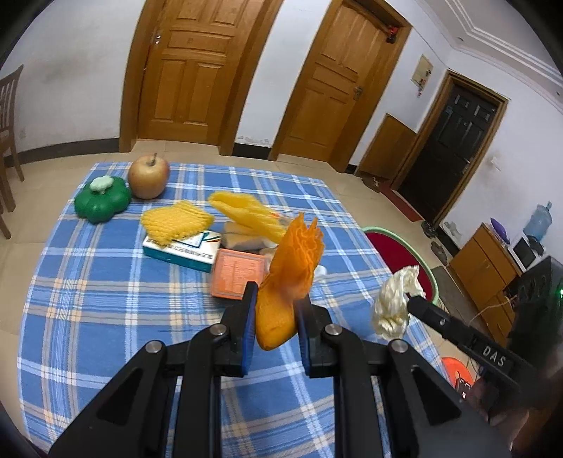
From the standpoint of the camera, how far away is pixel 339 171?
7.775 ft

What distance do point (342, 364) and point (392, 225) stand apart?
205.6cm

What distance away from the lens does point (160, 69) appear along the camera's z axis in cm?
118.0

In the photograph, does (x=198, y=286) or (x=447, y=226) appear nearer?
(x=198, y=286)

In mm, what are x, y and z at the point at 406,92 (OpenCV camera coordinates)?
(1470, -1619, 1773)

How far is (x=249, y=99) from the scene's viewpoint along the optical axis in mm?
1462

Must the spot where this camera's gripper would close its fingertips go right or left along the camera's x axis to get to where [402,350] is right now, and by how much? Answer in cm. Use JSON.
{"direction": "right", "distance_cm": 4.5}

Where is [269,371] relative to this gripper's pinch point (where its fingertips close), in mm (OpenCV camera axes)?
(-9, 96, 43)

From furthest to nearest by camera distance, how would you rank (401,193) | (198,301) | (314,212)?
(401,193) → (314,212) → (198,301)

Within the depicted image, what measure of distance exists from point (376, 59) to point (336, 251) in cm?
244.3

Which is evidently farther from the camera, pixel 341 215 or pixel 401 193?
pixel 401 193

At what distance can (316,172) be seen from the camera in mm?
2089

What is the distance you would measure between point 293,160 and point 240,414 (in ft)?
7.221

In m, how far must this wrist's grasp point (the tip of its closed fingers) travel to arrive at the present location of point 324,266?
0.192

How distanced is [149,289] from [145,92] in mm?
1904

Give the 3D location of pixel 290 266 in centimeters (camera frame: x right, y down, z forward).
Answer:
(0.5, 1.5, 9.6)

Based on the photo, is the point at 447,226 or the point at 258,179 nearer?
the point at 258,179

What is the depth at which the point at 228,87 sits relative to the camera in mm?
1483

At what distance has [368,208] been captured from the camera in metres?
1.913

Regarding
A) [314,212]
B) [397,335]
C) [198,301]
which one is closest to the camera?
[397,335]

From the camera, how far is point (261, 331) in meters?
0.098

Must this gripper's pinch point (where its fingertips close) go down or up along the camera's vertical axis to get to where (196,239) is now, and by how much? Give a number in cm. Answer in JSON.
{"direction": "up", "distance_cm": 2.7}

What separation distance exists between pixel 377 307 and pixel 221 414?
0.171 meters

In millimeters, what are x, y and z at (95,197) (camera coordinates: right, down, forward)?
(-254, -49, 217)

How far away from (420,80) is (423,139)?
2.739ft

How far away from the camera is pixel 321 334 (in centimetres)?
7.6

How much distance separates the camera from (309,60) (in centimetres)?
134.3
